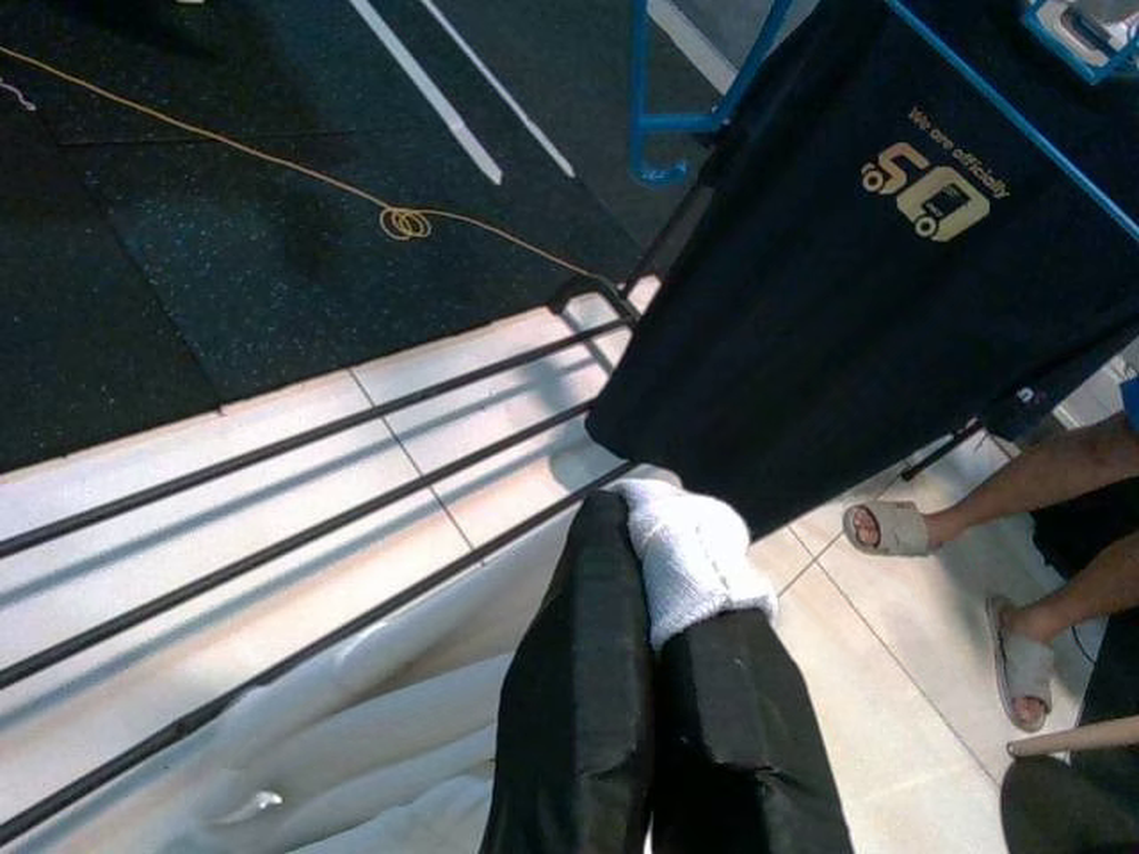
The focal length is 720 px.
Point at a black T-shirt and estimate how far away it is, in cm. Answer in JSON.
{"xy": [856, 230], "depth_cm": 74.1}
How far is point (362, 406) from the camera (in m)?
0.985
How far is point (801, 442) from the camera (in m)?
0.891
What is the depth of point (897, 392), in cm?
79.6
